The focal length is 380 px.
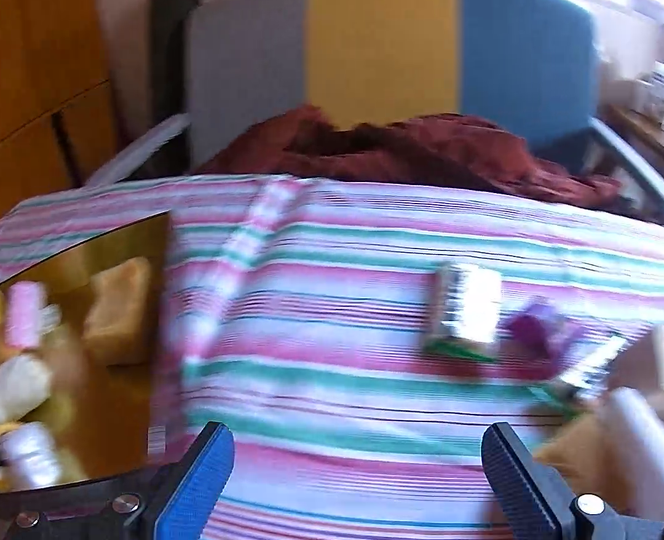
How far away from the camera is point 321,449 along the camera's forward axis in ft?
0.691

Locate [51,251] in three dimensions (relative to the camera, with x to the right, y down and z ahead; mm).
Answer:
(-426, -44, 461)

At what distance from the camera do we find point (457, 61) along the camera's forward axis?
78.7cm

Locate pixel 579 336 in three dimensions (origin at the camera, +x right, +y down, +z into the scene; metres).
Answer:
(0.189, 0.046, 0.241)

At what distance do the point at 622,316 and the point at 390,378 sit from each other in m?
0.237

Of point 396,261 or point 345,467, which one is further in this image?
point 396,261

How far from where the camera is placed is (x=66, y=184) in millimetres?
1063

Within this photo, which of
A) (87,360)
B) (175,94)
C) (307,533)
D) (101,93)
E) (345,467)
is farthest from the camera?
(101,93)

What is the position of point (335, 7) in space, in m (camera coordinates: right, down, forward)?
(-0.002, -0.673, 0.794)

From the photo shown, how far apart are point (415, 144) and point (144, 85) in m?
1.234

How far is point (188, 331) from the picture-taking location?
29.7 cm

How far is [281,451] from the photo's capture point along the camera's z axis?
210 millimetres

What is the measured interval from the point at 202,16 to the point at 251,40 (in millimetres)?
198

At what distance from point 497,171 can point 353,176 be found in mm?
215

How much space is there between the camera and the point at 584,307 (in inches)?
11.39

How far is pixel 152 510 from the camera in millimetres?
65

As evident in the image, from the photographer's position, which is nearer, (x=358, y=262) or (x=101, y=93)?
(x=358, y=262)

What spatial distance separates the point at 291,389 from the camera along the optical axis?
0.247 meters

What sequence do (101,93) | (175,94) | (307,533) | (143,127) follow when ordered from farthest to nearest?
(143,127) > (101,93) > (175,94) > (307,533)

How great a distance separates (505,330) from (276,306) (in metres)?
0.187

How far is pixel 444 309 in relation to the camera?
0.274 meters

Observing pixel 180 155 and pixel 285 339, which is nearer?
pixel 285 339

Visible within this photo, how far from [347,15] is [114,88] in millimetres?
1021
